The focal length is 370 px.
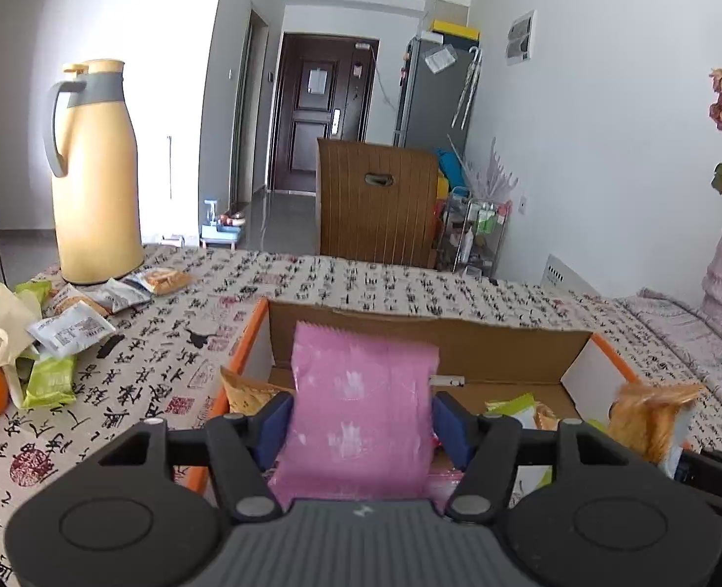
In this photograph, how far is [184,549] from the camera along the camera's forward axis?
42mm

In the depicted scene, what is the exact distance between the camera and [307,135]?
14.221 feet

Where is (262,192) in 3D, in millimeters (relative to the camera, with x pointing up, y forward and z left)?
(1240, 4306, 1205)

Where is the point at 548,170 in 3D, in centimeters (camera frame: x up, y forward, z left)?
(59.7, 153.4, -89.7)

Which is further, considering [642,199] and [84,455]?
[642,199]

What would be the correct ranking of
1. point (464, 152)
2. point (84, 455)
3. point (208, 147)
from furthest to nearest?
point (464, 152) → point (208, 147) → point (84, 455)

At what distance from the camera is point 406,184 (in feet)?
3.633

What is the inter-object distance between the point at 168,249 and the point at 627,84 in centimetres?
150.9

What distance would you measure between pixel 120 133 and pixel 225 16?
2.588 meters

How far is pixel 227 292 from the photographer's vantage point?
1.475ft

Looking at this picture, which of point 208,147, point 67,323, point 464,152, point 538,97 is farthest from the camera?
point 464,152

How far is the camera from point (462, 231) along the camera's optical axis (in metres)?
1.987

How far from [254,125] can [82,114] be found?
143.18 inches

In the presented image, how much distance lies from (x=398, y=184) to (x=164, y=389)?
965 mm

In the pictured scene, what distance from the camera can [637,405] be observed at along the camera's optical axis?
0.457ft

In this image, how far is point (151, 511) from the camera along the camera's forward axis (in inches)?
1.94

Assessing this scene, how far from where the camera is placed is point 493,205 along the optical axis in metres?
1.828

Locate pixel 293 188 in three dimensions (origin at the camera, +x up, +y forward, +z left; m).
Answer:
(1.358, 4.554, 0.869)

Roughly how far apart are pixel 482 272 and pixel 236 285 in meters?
1.829

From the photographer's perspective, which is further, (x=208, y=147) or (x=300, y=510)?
(x=208, y=147)

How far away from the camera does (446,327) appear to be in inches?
12.48

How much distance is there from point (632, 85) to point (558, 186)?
0.630 m

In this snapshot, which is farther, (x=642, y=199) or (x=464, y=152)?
(x=464, y=152)
